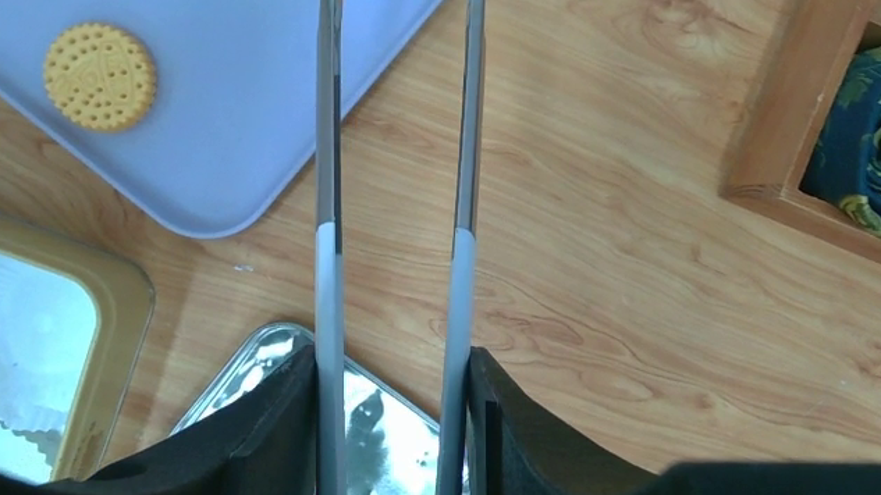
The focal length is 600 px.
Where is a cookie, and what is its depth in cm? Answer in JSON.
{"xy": [98, 64], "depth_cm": 27.0}
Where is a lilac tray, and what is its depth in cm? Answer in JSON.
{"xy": [217, 6], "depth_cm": 28.0}
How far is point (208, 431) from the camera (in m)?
0.091
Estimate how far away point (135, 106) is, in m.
0.274
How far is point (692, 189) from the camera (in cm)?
31.6
